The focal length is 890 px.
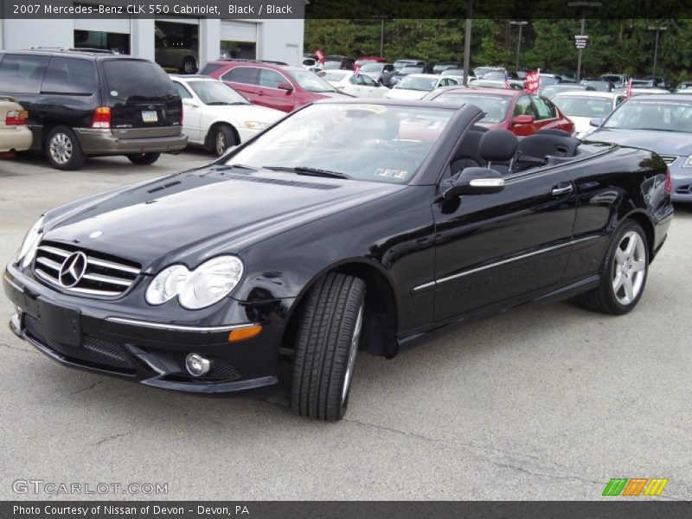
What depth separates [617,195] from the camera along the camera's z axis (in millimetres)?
5879

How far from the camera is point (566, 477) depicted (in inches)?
143

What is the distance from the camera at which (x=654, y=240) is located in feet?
21.0

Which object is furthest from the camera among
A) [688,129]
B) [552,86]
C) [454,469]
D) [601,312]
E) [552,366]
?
[552,86]

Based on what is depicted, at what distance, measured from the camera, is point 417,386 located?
4652 mm

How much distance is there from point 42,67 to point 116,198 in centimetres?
961

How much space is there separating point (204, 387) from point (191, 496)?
50cm

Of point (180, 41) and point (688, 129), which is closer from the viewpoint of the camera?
point (688, 129)

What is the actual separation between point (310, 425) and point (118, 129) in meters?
9.79

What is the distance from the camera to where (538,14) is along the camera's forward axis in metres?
65.2

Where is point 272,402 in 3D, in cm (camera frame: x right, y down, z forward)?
(-36, 69, 430)

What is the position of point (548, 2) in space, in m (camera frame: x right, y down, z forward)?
(14.66, -18.60, 64.62)

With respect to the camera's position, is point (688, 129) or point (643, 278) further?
point (688, 129)

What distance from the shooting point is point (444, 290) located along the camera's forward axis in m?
4.52

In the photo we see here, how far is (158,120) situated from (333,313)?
10.2m

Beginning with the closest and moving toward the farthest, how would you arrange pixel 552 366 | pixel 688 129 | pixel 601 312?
pixel 552 366
pixel 601 312
pixel 688 129

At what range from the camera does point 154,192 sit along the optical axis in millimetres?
4746

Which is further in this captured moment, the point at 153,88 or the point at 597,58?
the point at 597,58

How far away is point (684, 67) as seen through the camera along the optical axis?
63156mm

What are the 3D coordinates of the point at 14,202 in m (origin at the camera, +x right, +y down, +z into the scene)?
(-3.75, -0.64, 10.12)

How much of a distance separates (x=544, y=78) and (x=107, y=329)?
1561 inches

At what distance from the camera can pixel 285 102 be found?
1866cm

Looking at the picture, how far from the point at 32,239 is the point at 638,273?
4.07 metres
